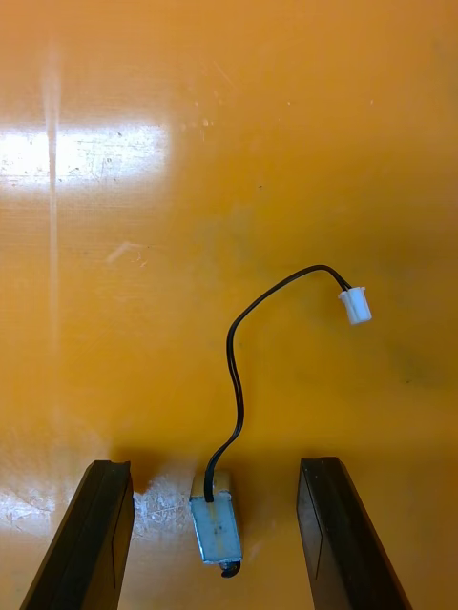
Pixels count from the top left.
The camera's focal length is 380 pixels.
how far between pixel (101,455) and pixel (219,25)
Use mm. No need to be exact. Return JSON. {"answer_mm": 116}
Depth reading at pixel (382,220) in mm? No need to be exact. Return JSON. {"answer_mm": 94}
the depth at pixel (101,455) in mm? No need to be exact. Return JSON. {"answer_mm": 107}
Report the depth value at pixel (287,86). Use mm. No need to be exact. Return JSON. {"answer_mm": 89}
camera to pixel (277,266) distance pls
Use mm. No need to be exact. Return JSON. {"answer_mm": 96}
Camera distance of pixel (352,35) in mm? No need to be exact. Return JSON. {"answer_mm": 87}
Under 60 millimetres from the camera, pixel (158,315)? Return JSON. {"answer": false}
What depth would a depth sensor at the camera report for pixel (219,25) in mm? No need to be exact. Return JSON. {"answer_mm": 88}
